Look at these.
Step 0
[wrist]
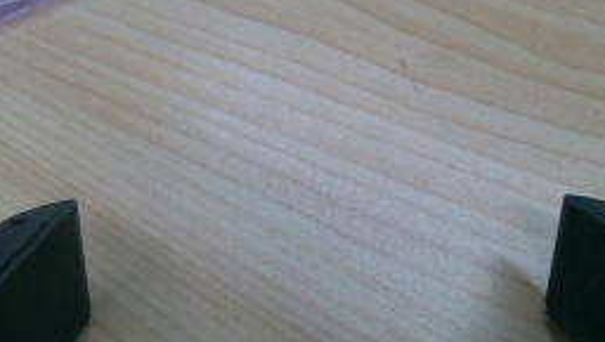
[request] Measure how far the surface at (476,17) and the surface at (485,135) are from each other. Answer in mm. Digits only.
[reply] 37
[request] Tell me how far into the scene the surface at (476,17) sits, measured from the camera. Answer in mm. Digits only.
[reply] 137
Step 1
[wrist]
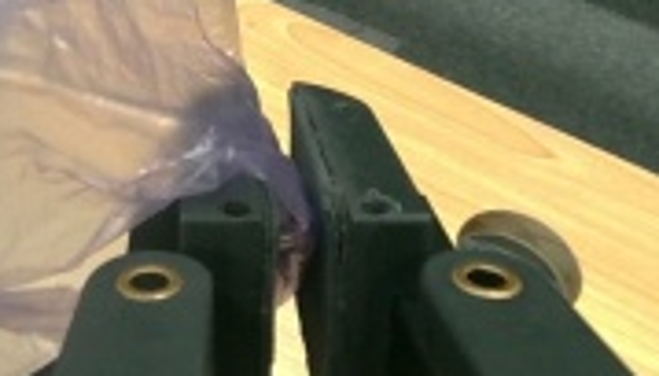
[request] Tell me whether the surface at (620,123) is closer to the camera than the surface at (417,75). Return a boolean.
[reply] false
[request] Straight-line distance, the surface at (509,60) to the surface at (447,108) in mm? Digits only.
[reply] 1144
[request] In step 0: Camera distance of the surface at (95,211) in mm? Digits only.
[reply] 104
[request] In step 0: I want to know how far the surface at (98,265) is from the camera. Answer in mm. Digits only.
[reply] 98
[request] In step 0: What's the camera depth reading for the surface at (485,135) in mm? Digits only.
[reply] 118
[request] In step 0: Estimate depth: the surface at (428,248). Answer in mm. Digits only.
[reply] 104
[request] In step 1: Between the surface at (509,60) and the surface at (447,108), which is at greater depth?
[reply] surface at (509,60)
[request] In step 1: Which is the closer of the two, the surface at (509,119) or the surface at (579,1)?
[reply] surface at (509,119)
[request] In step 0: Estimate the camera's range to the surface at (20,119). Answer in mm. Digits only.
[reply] 114
